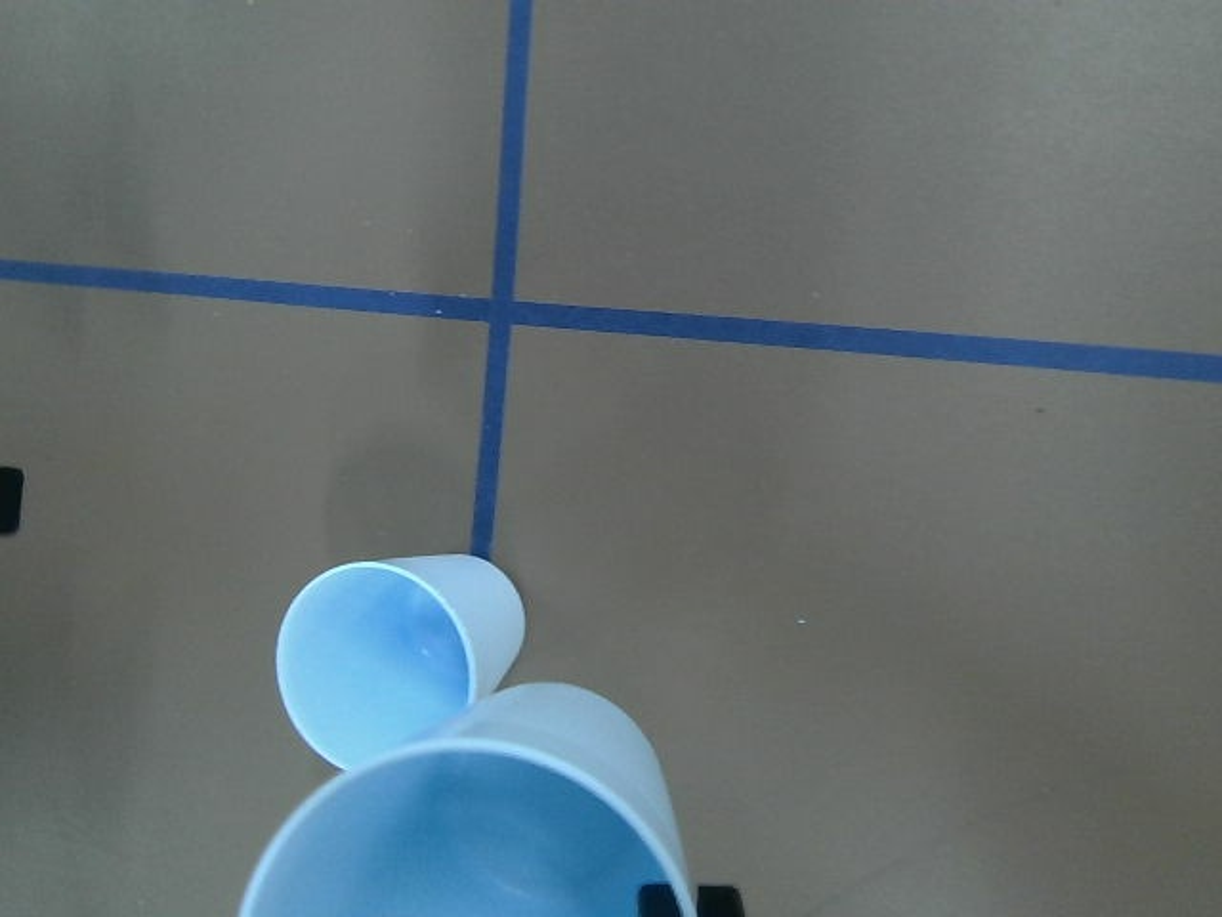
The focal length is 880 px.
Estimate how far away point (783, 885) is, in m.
0.36
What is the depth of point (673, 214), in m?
0.36
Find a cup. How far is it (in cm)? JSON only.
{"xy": [392, 644], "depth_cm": 37.4}
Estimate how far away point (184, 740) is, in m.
0.43
